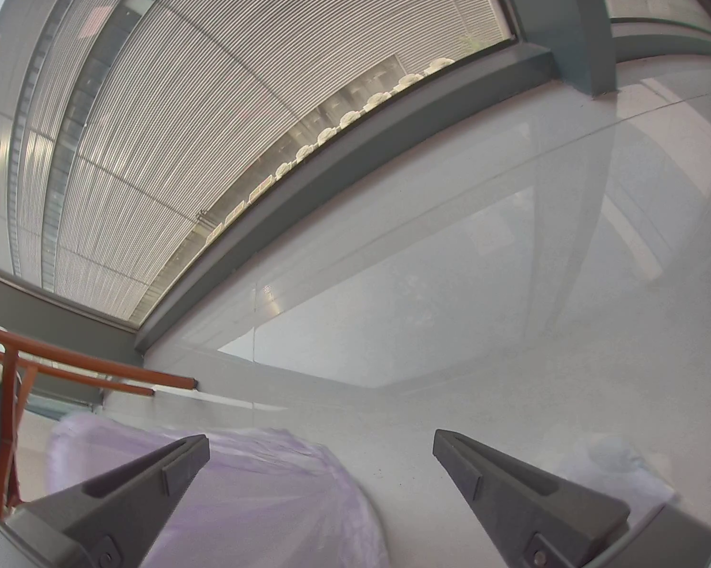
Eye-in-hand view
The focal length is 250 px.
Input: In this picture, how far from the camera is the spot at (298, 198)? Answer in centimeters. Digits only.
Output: 38.2
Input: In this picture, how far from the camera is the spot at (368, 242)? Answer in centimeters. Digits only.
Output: 30.6
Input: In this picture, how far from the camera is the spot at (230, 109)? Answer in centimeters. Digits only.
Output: 31.5
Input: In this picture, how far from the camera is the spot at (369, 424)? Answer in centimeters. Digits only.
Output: 21.6
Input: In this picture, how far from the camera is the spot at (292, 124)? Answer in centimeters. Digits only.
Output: 35.6
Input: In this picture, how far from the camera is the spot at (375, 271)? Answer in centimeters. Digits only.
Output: 28.2
